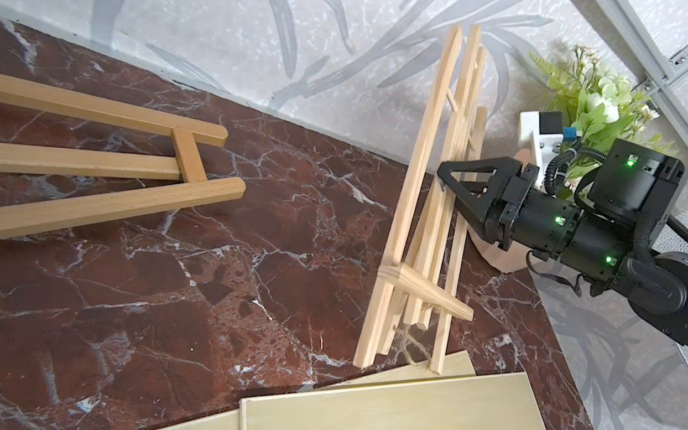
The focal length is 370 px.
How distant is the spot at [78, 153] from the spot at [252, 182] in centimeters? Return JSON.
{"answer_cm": 16.3}

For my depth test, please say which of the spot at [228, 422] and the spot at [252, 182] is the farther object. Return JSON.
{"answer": "spot at [252, 182]"}

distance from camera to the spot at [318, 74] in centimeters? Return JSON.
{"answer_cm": 59.0}

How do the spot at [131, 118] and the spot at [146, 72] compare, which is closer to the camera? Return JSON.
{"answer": "spot at [131, 118]"}

